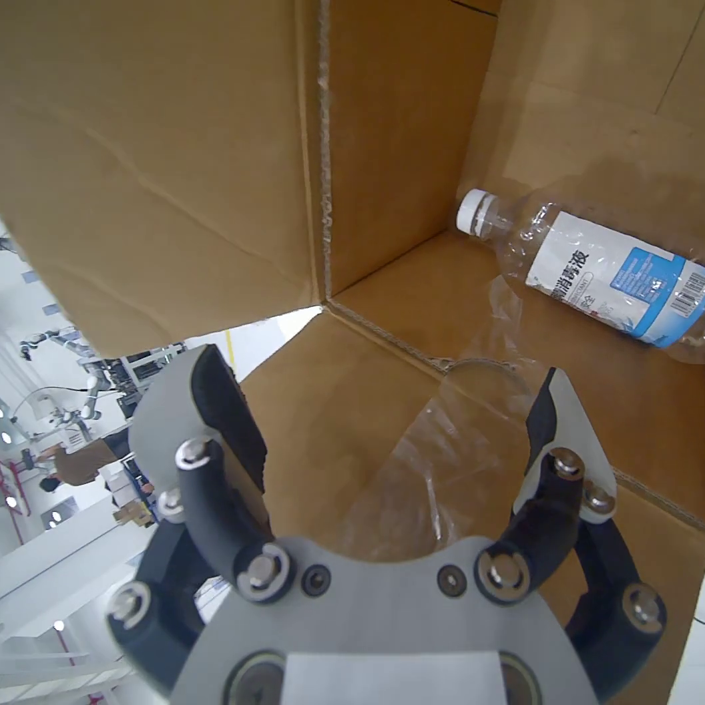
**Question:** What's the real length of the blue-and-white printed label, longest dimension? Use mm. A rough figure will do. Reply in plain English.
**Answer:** Based on the photo, the length of the blue-and-white printed label is estimated at 95 mm.

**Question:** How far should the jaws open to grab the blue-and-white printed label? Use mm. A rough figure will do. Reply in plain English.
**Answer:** The width across the blue-and-white printed label works out to 51 mm.

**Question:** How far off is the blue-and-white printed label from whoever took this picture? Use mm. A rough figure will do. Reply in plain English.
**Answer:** Measured from the camera, the blue-and-white printed label is 178 mm away.

